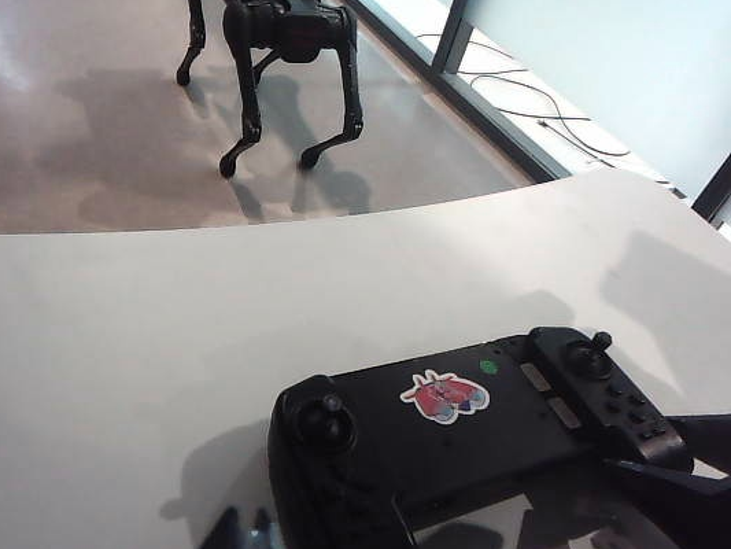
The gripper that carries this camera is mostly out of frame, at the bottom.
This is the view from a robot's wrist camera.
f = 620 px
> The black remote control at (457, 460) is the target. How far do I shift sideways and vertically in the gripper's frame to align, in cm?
8.7 cm right, then 15.6 cm down.
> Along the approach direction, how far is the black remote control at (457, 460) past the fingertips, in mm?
173 mm.
